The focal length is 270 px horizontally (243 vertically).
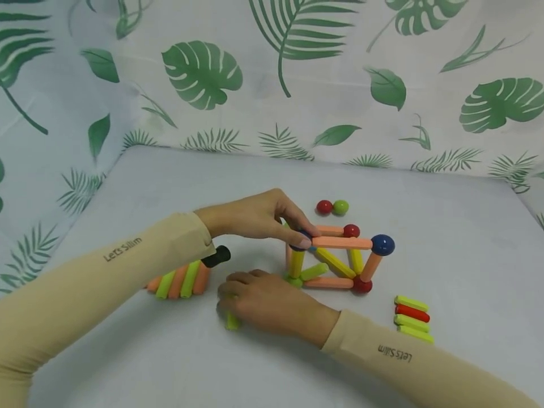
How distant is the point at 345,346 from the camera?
308mm

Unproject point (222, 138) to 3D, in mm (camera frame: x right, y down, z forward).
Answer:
(-117, -173, 655)

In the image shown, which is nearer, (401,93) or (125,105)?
(401,93)

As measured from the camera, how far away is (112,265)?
0.28 metres

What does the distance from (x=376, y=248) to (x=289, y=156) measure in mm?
401

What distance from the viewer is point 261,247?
0.51 metres

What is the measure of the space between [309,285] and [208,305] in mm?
168

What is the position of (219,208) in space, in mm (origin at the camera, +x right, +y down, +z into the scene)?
(-64, 6, 339)

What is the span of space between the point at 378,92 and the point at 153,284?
551mm

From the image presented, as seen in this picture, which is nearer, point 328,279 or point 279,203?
point 279,203

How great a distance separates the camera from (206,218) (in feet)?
1.07

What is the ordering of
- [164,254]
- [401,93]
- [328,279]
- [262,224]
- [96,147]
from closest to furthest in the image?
1. [164,254]
2. [262,224]
3. [328,279]
4. [401,93]
5. [96,147]

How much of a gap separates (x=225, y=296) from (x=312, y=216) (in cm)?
25.9

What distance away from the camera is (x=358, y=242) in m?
0.38

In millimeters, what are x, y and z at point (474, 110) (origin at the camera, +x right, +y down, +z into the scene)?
(417, -214, 542)

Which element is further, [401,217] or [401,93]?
[401,217]

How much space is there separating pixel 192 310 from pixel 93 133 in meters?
0.42

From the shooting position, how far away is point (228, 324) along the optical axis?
0.42 metres

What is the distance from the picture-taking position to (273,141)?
657 millimetres

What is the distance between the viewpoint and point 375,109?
54.7 centimetres

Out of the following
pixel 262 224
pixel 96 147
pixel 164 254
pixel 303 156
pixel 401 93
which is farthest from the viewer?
pixel 303 156

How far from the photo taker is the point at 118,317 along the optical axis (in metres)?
0.41

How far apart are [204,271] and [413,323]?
1.155ft
